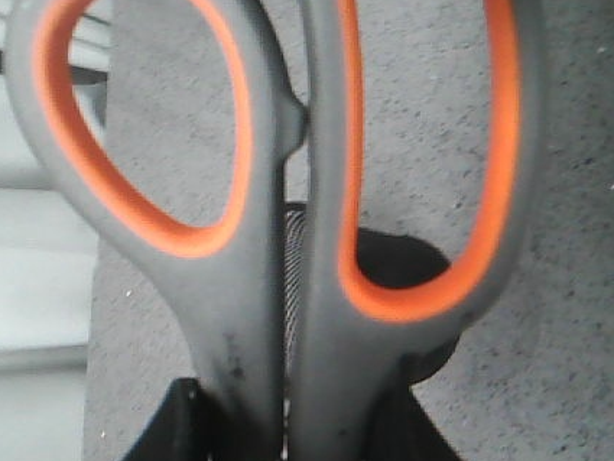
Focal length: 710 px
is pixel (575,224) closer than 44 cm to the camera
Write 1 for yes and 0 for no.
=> 1
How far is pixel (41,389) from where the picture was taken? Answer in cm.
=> 54.8 cm.
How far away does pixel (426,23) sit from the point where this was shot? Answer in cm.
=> 41.3 cm.
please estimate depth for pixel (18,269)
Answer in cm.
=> 52.4 cm.
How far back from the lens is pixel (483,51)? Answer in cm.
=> 38.7 cm.
